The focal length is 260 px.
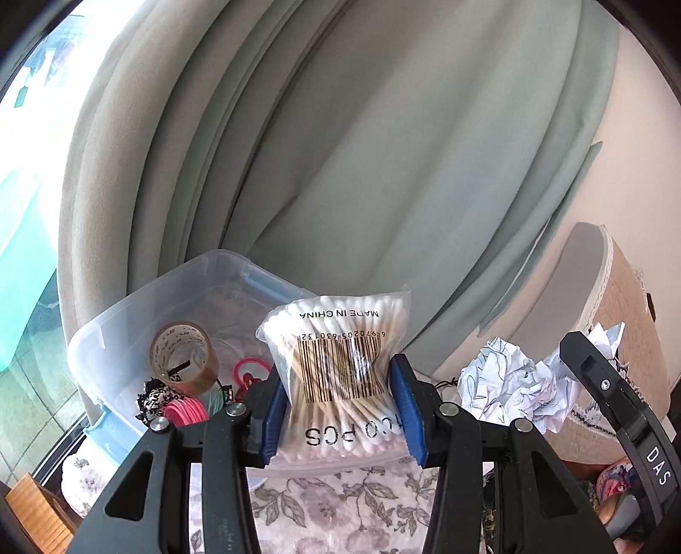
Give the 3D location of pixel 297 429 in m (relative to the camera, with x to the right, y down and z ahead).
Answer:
(-0.016, 0.050, 0.086)

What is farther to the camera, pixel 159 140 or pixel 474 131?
pixel 474 131

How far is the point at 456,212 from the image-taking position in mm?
416

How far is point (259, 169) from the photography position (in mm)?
429

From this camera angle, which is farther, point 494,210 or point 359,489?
point 494,210

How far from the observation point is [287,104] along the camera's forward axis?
367 millimetres

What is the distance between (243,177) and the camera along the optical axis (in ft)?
1.439

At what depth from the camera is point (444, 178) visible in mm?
400

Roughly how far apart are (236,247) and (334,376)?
0.485m

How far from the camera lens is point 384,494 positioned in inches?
12.21

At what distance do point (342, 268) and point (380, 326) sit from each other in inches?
15.85

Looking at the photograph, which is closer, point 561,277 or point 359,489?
point 359,489

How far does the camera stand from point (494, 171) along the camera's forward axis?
0.363 m

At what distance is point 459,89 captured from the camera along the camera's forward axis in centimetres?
31.2

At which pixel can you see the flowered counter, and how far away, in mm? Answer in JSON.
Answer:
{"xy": [332, 503], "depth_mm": 272}

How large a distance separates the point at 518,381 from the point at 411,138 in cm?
39.0

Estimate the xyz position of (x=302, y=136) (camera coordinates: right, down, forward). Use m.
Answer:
(-0.066, -0.274, 0.396)

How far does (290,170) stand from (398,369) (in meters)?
0.429

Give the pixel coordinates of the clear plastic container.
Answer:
[128, 315]
